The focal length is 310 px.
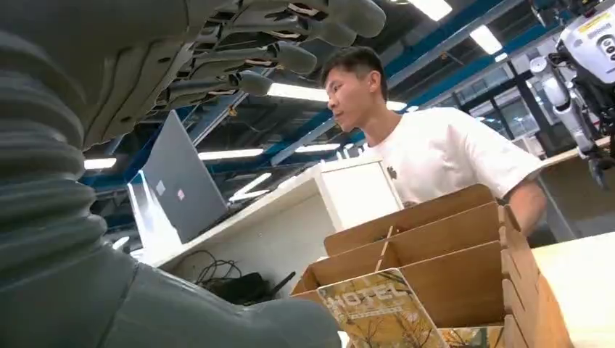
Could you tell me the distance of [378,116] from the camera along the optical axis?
0.887 metres

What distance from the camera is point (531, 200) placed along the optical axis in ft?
2.198

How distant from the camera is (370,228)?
0.323 meters

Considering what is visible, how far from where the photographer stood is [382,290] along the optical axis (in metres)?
0.161

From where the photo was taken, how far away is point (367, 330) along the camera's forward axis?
0.174 metres

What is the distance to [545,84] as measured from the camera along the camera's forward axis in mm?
1668

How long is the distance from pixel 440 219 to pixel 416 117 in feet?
2.173

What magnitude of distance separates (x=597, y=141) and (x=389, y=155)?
5.031 ft

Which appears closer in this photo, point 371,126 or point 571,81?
point 371,126

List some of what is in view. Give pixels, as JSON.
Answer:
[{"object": "box", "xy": [450, 262]}]

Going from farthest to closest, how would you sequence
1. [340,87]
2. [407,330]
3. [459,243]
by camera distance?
1. [340,87]
2. [459,243]
3. [407,330]

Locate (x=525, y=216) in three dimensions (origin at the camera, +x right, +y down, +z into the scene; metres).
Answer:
(0.445, 0.079, 0.654)

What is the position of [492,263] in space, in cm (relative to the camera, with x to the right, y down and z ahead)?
(12.0, 5.7, 21.0)

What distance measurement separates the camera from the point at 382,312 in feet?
0.541

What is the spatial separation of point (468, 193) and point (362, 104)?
2.112 feet

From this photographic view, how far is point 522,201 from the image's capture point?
0.671m

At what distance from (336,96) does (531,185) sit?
518mm

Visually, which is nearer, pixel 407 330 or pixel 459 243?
pixel 407 330
